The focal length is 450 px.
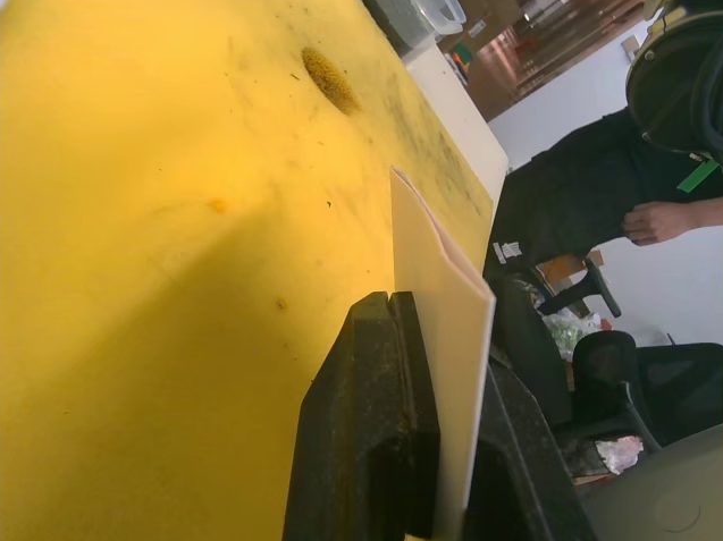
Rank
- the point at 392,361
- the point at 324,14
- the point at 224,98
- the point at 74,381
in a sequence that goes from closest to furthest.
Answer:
the point at 392,361, the point at 74,381, the point at 224,98, the point at 324,14

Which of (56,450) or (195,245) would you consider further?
(195,245)

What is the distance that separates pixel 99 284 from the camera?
10.0 cm

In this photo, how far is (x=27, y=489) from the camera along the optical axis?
7.6 cm

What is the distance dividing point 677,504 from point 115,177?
24.7 centimetres

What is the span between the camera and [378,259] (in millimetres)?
200

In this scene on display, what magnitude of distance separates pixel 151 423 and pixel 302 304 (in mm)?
63

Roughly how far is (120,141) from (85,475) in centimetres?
8.4

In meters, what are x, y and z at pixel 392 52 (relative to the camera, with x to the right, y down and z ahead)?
(0.024, -0.169, 0.345)

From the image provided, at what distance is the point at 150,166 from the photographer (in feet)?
0.409

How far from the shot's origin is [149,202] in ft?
0.392

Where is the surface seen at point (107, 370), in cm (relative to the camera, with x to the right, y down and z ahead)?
(-5.4, 2.1, 9.4)

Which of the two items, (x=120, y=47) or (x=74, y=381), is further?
(x=120, y=47)

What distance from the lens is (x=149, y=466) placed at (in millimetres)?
92

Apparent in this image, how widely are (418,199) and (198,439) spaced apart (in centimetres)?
7.3

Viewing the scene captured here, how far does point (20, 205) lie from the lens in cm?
9.4

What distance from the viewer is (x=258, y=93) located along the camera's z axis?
0.183m

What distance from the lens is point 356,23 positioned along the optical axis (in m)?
0.321

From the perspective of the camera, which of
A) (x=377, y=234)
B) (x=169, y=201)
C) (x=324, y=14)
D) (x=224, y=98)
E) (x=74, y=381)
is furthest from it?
(x=324, y=14)

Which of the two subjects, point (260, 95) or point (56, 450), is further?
point (260, 95)

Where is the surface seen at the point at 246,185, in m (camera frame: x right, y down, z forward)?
(-0.039, -0.029, 0.153)

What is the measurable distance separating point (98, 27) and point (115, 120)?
0.114 ft
